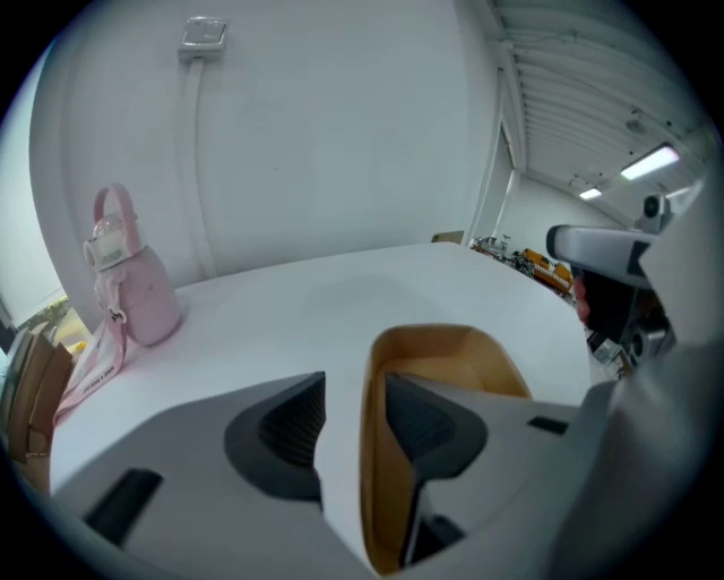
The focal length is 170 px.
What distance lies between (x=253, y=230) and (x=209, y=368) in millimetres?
313

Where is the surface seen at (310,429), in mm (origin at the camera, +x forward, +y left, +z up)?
(78, 28, -79)

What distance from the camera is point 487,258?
57.7 centimetres

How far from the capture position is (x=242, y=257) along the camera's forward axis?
0.356 m

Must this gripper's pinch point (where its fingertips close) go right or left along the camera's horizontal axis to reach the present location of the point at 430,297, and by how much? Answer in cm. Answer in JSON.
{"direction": "right", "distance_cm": 12.7}

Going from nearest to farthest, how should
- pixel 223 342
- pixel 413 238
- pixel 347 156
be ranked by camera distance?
pixel 223 342, pixel 347 156, pixel 413 238

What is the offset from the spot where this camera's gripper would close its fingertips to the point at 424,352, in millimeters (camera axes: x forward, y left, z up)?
(34, -50, -4)

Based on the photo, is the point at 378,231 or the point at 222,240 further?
the point at 378,231

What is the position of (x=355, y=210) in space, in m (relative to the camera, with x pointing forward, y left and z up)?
(0.512, 0.016, 0.254)

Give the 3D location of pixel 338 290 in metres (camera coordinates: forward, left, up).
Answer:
(0.302, 0.039, -0.001)

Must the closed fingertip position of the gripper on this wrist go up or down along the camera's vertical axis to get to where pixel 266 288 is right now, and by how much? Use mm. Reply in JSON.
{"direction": "up", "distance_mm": 56}

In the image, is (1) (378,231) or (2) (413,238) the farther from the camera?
(2) (413,238)

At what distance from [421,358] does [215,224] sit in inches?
17.20

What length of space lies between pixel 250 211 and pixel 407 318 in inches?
15.50

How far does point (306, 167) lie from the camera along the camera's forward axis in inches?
13.85

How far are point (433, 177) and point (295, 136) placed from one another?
2.226 feet

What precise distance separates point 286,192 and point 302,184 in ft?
0.148

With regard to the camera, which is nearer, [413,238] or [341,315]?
[341,315]

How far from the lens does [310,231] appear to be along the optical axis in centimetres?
44.7

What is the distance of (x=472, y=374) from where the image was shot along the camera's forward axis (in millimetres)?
129

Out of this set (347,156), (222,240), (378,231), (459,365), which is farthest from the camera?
(378,231)

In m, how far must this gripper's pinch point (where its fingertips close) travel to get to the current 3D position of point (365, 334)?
0.115

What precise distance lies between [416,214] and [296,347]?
30.74 inches

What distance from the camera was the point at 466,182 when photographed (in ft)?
3.225

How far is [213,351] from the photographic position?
16.4 centimetres

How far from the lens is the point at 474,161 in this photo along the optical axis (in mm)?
941

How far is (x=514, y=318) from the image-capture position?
0.282 meters
